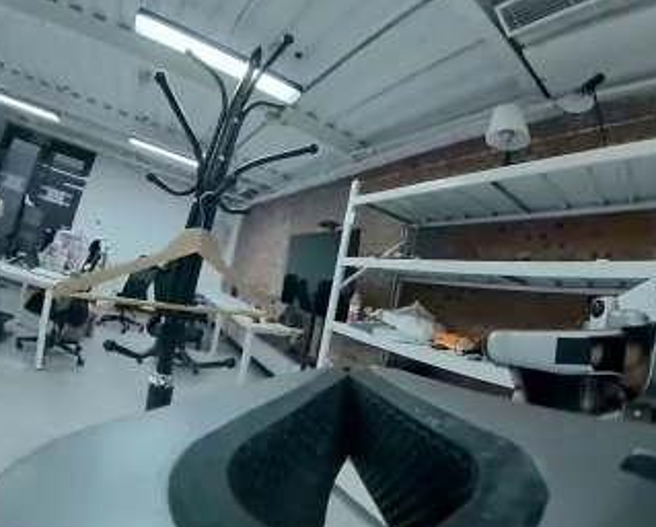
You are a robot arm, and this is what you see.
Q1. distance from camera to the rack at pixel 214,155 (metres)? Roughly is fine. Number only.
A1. 0.6

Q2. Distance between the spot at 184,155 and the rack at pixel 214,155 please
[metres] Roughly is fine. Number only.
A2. 3.9

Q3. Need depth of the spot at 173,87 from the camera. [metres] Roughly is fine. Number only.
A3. 2.8

